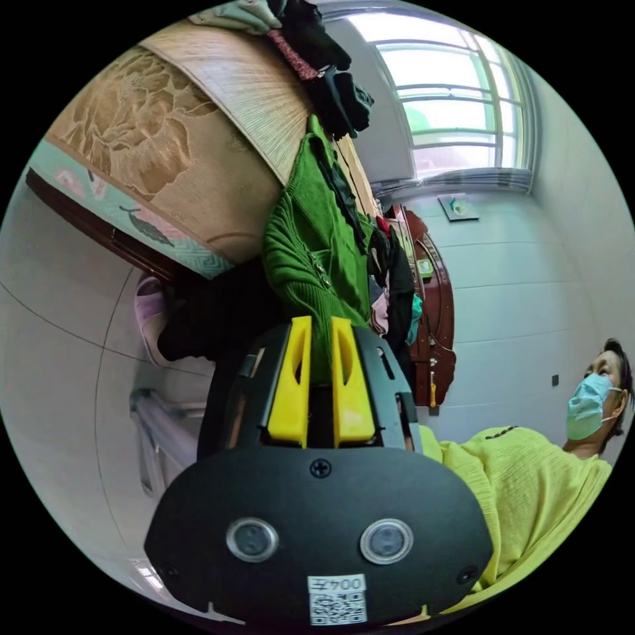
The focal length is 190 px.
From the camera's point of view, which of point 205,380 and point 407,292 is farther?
point 407,292

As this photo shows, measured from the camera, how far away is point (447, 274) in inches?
69.85

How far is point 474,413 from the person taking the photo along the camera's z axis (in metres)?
1.293

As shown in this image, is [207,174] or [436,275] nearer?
[207,174]

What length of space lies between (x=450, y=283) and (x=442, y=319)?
1.506ft

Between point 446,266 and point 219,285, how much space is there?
2.321 m

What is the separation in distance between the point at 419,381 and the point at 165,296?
5.867ft

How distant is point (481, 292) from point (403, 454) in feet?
7.830

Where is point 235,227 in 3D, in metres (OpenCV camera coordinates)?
(-0.141, -0.161, 0.268)

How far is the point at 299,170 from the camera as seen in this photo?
27.6 cm

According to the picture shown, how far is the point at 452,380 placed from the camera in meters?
1.446

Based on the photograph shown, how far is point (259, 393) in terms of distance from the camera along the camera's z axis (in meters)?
0.072

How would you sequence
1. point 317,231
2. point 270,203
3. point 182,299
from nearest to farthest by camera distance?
point 270,203
point 317,231
point 182,299

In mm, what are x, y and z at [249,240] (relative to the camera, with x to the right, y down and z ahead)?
(-128, -150, 300)

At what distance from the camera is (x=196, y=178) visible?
0.173 m

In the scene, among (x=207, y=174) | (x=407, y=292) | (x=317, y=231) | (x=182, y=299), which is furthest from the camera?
(x=407, y=292)

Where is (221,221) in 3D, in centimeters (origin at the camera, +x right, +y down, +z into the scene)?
(-15.9, -16.5, 24.9)

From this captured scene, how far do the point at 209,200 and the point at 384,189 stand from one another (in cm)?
310.9

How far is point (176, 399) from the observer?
535 millimetres

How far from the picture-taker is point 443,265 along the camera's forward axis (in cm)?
182.4

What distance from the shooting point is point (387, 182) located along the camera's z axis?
2302 millimetres

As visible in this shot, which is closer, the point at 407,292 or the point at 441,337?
the point at 407,292

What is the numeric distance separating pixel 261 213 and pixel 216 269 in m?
0.169
